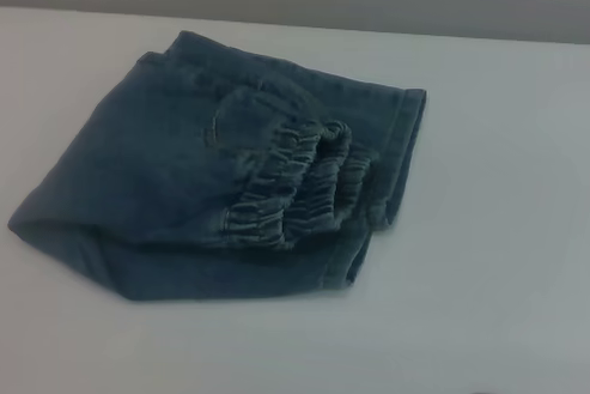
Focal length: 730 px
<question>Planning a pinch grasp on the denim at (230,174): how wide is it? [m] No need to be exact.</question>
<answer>For the denim at (230,174), the width is 0.27 meters.</answer>
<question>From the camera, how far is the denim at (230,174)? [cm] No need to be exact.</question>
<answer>Seen from the camera, the denim at (230,174) lies at a depth of 56 centimeters.</answer>
